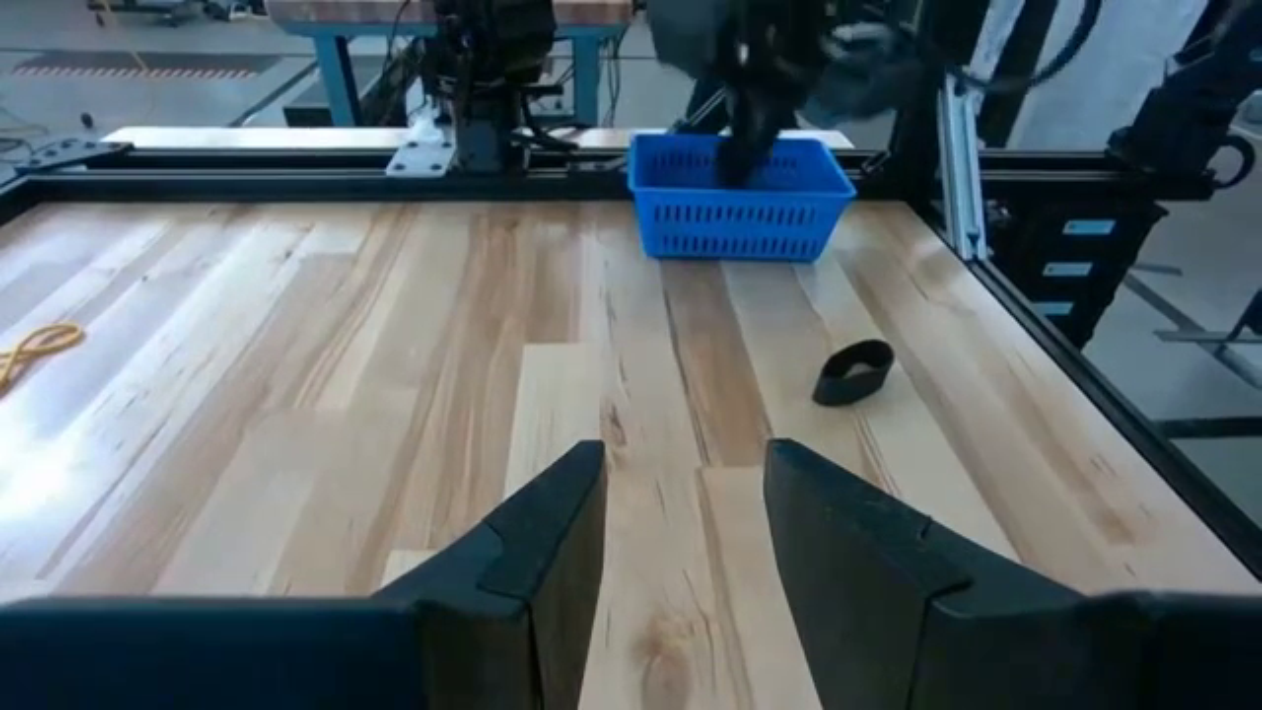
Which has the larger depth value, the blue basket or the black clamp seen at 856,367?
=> the blue basket
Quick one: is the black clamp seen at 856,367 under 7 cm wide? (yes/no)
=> yes
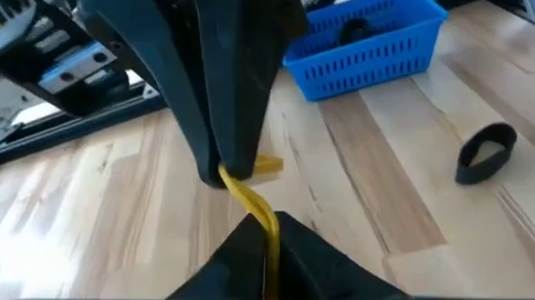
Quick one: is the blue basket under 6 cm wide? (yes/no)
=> no
